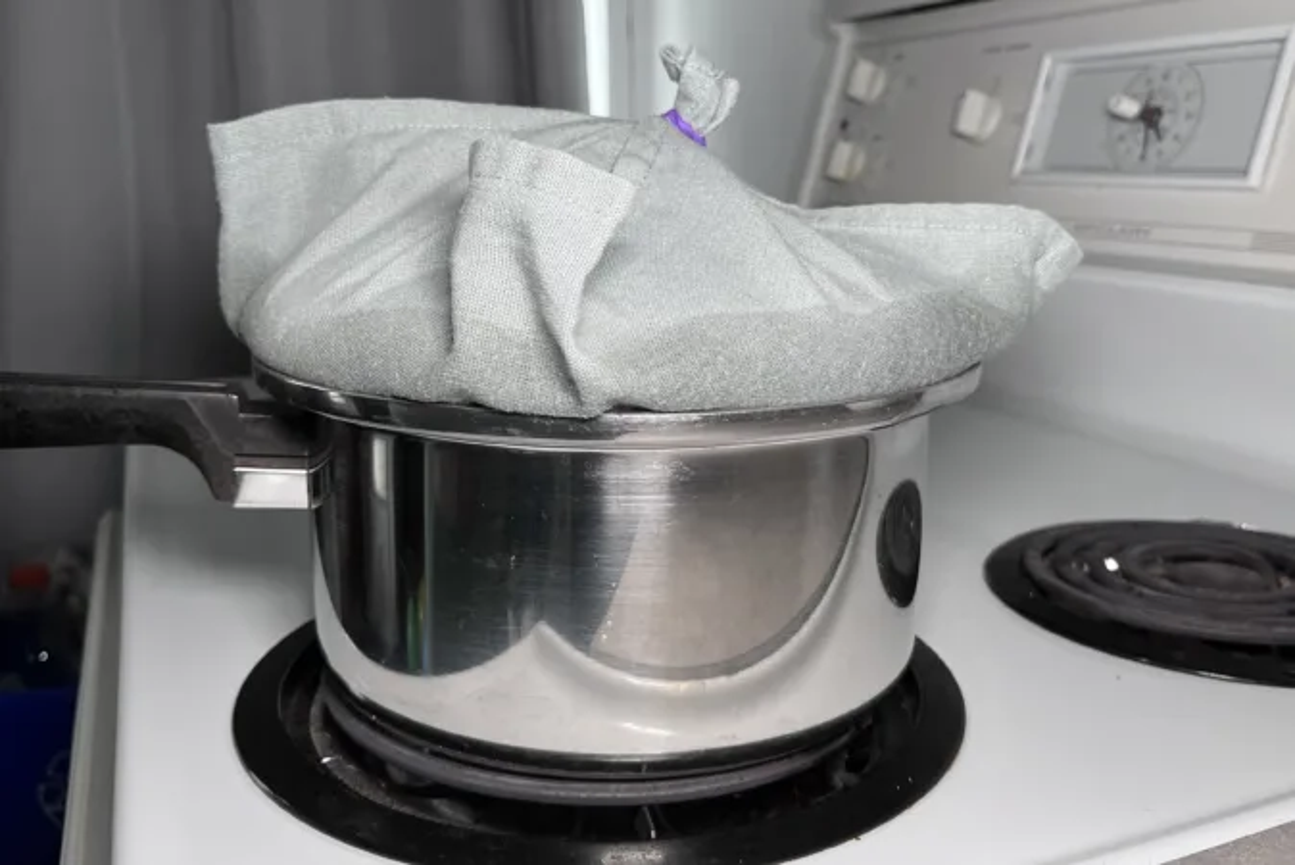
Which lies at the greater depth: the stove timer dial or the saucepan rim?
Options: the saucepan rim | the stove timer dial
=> the stove timer dial
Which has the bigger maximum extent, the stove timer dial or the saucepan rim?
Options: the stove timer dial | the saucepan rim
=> the saucepan rim
